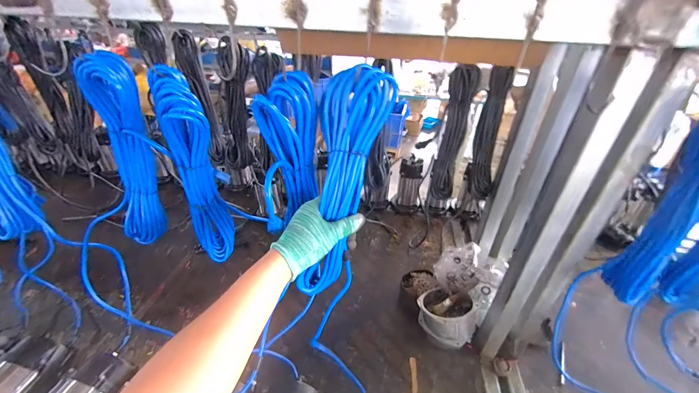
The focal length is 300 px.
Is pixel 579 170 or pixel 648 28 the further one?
pixel 579 170

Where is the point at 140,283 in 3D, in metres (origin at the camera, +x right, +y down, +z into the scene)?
(-0.649, 0.271, 0.940)

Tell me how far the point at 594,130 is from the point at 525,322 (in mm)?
463

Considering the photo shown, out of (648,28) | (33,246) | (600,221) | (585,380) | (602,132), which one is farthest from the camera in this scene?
(33,246)

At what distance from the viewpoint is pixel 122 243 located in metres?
1.057

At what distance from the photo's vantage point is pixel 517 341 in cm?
73.0

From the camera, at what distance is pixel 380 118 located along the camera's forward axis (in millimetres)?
417

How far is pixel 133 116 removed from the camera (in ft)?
1.571

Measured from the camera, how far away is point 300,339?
2.563ft

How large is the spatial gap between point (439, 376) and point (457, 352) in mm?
89

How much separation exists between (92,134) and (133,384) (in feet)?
3.053

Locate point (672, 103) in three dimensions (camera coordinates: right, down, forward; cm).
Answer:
(44.3, -12.8, 41.5)

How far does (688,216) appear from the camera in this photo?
17.06 inches

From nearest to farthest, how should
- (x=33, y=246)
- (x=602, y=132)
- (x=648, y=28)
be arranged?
1. (x=648, y=28)
2. (x=602, y=132)
3. (x=33, y=246)

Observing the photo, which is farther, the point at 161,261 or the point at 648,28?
the point at 161,261

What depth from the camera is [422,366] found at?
0.765m

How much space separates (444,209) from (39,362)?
1262 millimetres

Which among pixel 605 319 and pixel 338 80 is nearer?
pixel 338 80

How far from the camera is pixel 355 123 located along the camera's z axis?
0.420 meters

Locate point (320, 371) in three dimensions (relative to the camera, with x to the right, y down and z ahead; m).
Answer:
(-0.071, 0.425, 0.734)

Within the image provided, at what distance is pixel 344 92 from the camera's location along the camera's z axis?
409 millimetres

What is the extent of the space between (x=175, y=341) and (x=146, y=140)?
0.352 meters

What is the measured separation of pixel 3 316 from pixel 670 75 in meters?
1.362
